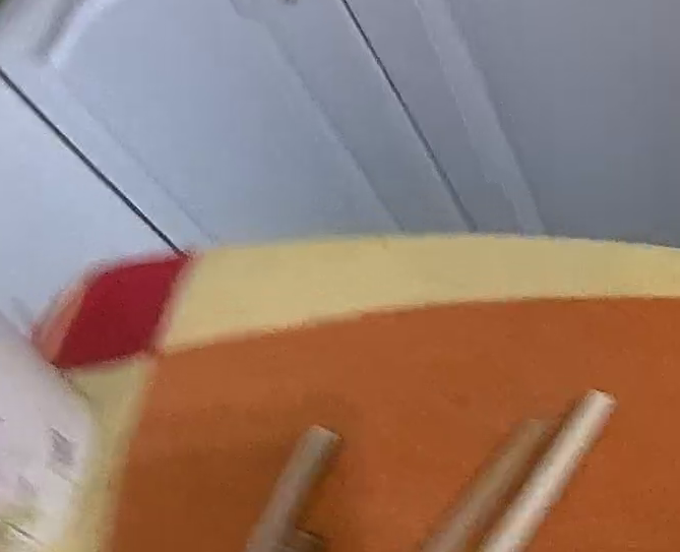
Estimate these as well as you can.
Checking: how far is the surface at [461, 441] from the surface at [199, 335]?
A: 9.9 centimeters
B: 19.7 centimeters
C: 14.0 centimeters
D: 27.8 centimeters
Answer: C: 14.0 centimeters
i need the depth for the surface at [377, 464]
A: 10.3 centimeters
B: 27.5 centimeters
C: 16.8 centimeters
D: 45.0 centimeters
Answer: C: 16.8 centimeters
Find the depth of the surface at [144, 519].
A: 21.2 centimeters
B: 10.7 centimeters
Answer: A: 21.2 centimeters
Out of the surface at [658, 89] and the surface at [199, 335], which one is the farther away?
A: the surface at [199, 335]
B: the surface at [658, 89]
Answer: B: the surface at [658, 89]
